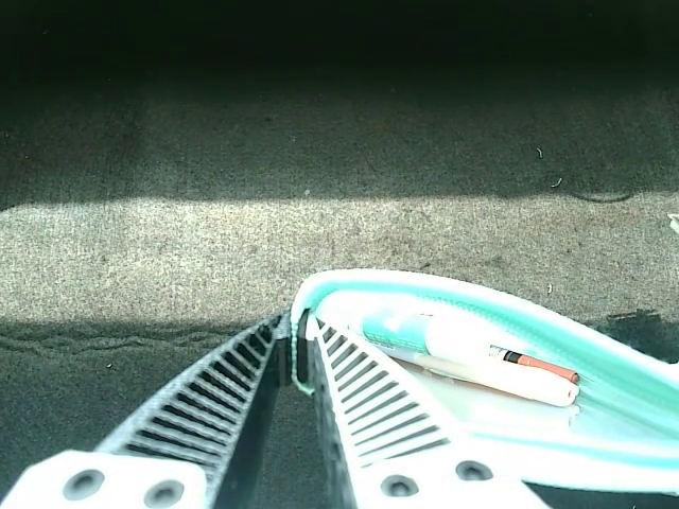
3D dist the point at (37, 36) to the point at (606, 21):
0.409 m
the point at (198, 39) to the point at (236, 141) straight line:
0.084 m
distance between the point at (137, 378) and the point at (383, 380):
0.235 m
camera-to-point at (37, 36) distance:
0.347 m
